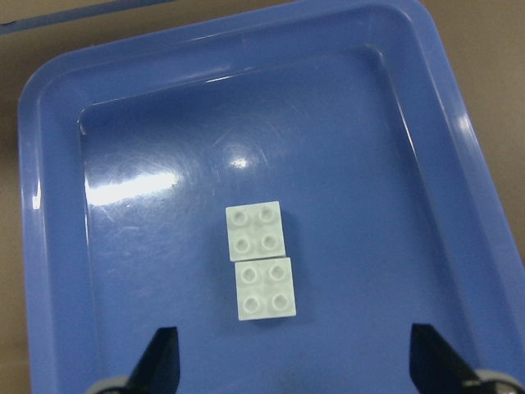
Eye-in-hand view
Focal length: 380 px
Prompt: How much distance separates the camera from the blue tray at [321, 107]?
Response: 258 mm.

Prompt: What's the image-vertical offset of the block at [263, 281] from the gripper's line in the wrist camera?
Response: Up: 4 mm.

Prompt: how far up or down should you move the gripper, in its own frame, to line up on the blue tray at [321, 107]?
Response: Up: 107 mm.

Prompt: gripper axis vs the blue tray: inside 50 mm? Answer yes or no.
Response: No.

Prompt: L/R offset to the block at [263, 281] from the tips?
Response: Left: 12 mm.

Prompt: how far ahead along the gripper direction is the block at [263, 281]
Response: 55 mm.

